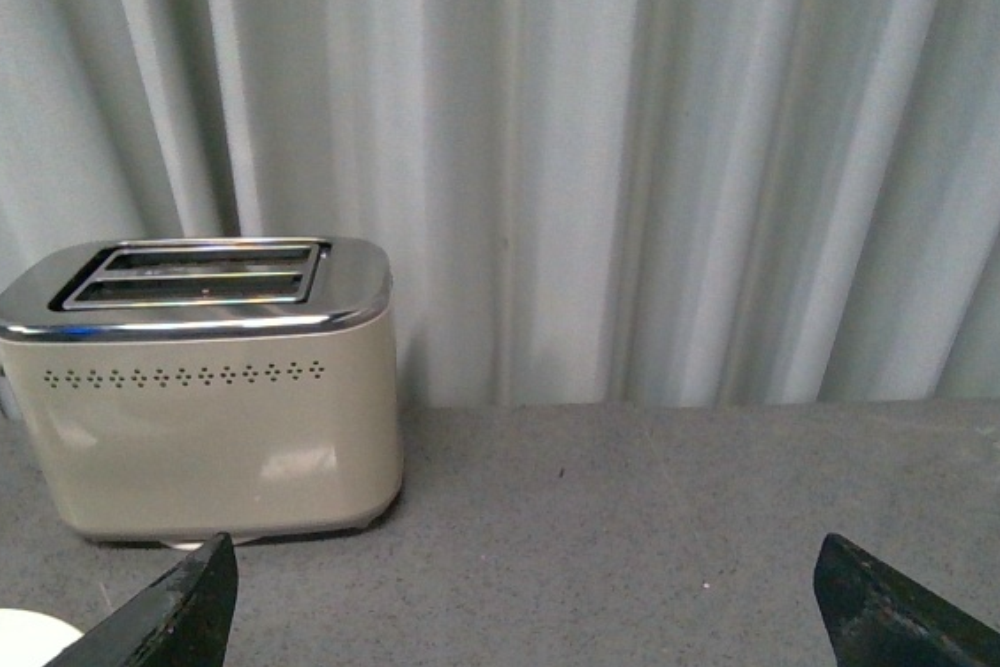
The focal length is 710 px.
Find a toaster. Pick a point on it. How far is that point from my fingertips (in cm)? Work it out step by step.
Where the fingertips would meet: pixel (509, 552), depth ≈ 10.0 cm
Toaster: pixel (202, 381), depth ≈ 43.1 cm
Ahead = object depth - fingertip depth = 43.1 - 10.0 = 33.1 cm
Right of the fingertips ≈ -16.2 cm
Down from the fingertips ≈ -3.0 cm
Straight-line distance = sqrt(ahead^2 + right^2 + down^2) = sqrt(33.1^2 + (-16.2)^2 + (-3.0)^2) = 37.0 cm
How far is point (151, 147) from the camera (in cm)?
57.7
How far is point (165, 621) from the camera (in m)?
0.078
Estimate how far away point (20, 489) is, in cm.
57.4
